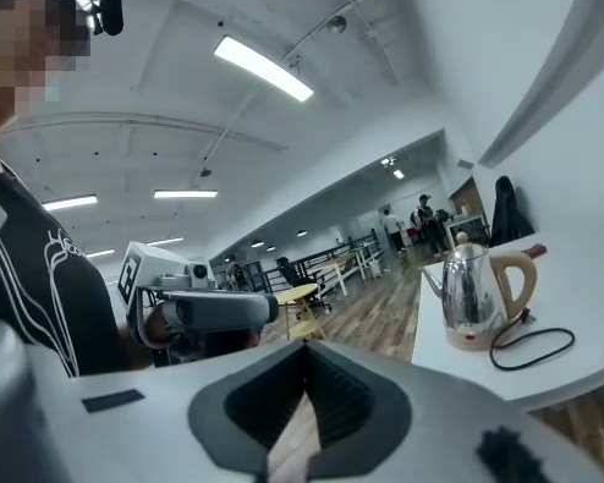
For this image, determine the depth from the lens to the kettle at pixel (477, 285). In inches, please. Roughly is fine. Around 11 inches.
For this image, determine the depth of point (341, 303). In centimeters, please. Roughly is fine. Around 330 centimeters.
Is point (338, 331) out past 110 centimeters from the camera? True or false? True.
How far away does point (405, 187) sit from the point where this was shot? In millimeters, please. Around 4987 millimeters.
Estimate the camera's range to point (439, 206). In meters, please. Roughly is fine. Around 4.77 meters.
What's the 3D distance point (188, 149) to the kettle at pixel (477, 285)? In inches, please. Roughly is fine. Around 164 inches.
